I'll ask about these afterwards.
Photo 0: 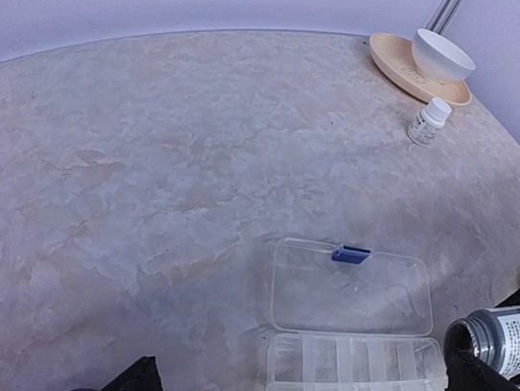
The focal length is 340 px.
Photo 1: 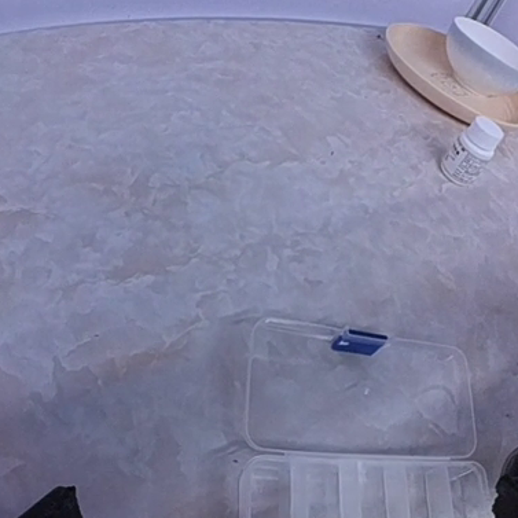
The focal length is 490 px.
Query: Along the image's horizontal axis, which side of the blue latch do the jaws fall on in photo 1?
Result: left
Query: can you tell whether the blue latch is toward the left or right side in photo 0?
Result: right
